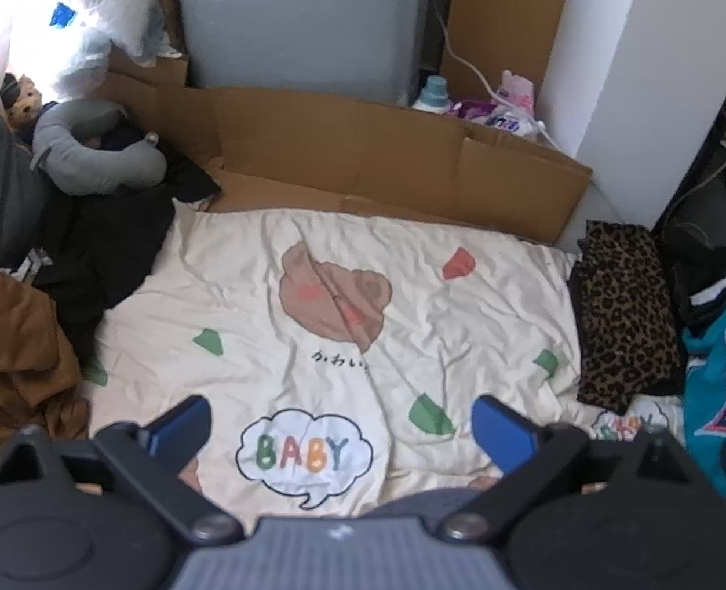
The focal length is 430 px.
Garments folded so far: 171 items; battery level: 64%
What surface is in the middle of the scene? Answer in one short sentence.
It is a flat area covered by a wrinkled cream sheet with a cartoon bear print.

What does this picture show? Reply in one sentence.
A two-fingered gripper with blue pads is held over a cream printed sheet, with clothes and a neck pillow at the sides and cardboard along the back.

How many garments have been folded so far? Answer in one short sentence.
So far, 171 items have been folded.

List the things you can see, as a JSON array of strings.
["cream printed sheet", "grey neck pillow", "leopard-print fabric", "black fabric", "brown fabric", "teal fabric", "cardboard", "bottle with a blue cap", "plastic packets", "white cable", "gripper with blue pads"]

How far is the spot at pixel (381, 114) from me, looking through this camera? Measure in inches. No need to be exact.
28

